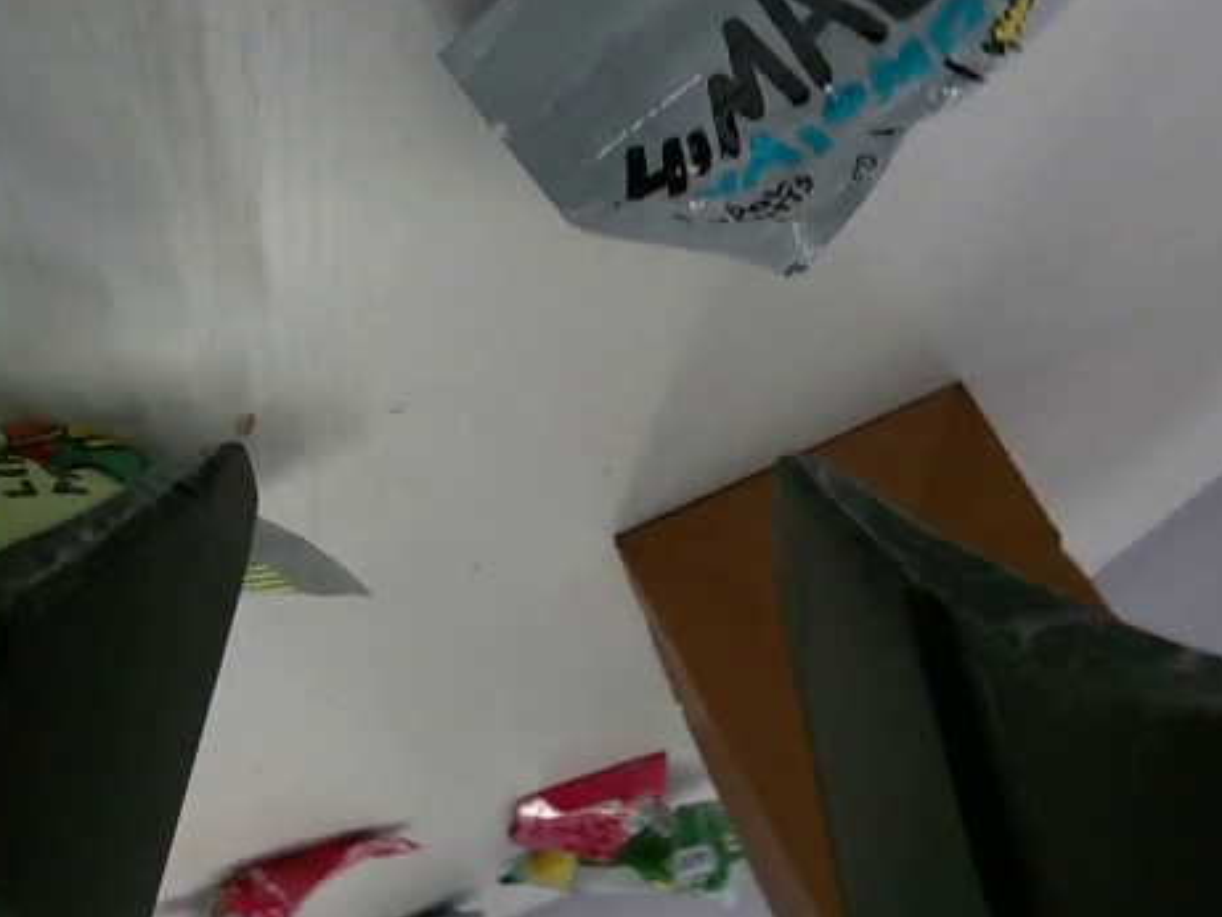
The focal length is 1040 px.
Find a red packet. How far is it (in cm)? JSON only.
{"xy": [587, 817], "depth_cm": 55.2}
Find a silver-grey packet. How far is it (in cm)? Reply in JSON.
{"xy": [709, 64], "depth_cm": 14.1}
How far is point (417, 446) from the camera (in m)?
0.219
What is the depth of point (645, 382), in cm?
23.4
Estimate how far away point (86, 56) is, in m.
0.121
